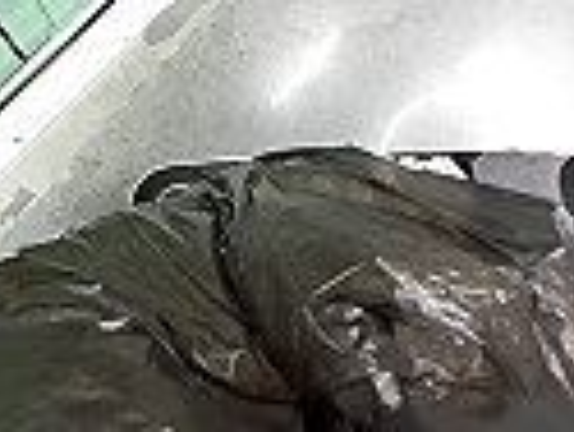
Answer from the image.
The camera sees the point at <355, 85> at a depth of 83.1 cm.
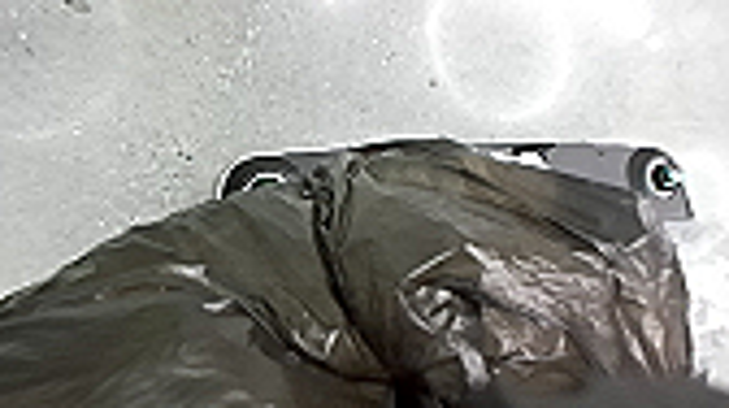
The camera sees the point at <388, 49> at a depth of 83.2 cm.
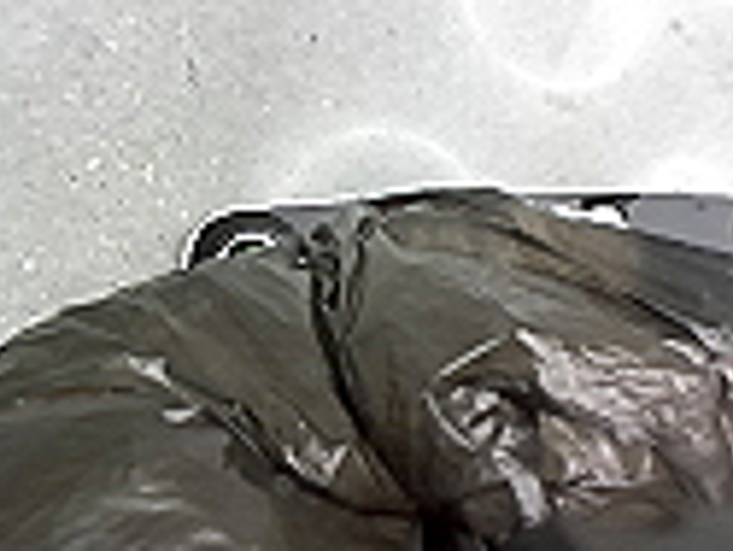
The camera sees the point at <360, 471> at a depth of 11.6 cm.
